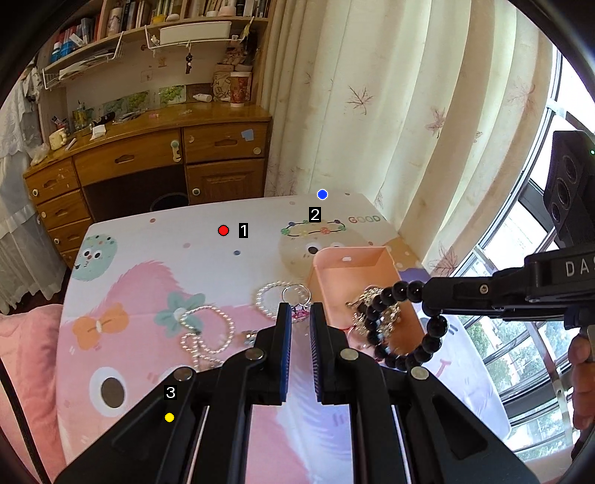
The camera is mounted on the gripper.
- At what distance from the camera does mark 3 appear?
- 1.7 in
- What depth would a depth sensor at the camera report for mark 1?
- 15.5 in
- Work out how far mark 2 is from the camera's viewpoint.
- 20.8 in
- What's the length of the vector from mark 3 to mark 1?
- 14.7 in
